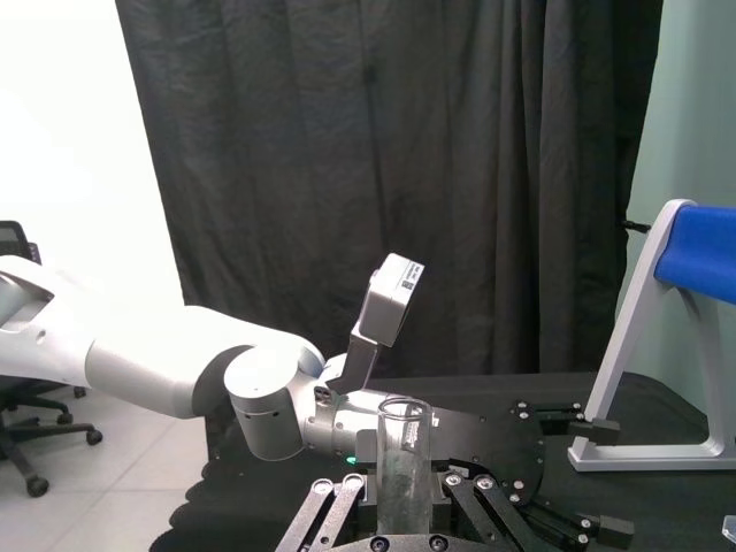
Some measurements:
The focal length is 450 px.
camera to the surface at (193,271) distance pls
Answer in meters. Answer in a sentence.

The z-distance from the camera to the surface at (193,271) is 1.315 m.

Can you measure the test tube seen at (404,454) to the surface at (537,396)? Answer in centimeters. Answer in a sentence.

A string stretched from the test tube seen at (404,454) to the surface at (537,396) would measure 54.7 cm.

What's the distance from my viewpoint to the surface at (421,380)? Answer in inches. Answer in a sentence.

Along the camera's viewing axis, the surface at (421,380) is 27.9 in out.

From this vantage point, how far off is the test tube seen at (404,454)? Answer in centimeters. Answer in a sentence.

The camera sees the test tube seen at (404,454) at a depth of 14.4 cm.

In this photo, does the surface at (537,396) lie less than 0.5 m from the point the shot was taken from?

No.

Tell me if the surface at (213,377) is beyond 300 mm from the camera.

Yes.

